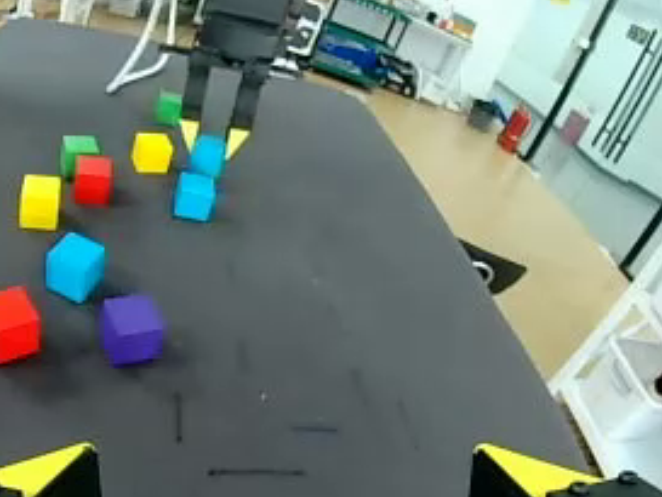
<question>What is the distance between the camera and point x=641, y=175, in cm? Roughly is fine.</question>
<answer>329 cm</answer>
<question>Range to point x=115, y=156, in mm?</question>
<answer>475 mm</answer>
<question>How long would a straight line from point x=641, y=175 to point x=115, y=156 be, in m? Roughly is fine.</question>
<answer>3.81 m</answer>
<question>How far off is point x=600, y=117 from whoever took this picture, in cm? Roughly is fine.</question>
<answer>373 cm</answer>
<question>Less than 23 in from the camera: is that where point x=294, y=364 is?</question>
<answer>yes</answer>
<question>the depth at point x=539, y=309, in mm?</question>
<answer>2280 mm</answer>
